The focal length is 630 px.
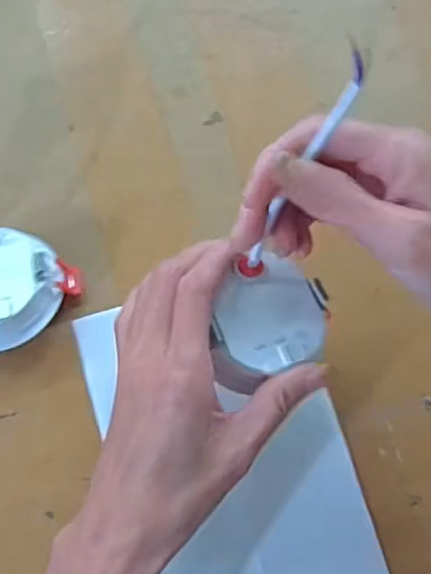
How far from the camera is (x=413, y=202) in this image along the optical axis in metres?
0.256

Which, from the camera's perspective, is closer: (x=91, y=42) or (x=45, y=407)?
(x=45, y=407)

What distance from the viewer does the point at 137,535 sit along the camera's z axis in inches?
10.53

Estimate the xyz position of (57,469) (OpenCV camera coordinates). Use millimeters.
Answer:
(-90, 102, 359)

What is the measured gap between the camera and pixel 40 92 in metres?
0.399

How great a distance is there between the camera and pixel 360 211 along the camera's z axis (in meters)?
0.256

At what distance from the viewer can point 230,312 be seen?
295mm

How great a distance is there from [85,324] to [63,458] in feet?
0.250

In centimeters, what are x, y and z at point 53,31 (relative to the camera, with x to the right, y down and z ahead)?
(-10.8, -16.9, 40.7)

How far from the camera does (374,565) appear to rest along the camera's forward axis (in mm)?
350

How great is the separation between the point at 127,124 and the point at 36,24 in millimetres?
95

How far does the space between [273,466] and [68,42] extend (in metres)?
0.295

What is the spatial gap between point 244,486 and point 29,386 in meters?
0.134

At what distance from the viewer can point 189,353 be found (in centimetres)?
27.1

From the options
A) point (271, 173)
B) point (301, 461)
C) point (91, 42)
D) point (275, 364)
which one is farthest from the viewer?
point (91, 42)

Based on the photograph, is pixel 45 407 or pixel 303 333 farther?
pixel 45 407

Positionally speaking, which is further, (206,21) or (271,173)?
(206,21)

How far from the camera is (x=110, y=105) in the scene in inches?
15.74

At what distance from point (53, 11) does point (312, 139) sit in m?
0.244

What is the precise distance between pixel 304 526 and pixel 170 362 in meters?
0.145

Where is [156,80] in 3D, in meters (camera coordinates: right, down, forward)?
(-0.038, -0.135, 0.404)

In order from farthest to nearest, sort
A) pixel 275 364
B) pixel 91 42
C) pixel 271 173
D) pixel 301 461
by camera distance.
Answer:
1. pixel 91 42
2. pixel 301 461
3. pixel 275 364
4. pixel 271 173

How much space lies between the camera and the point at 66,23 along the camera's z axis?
16.08 inches
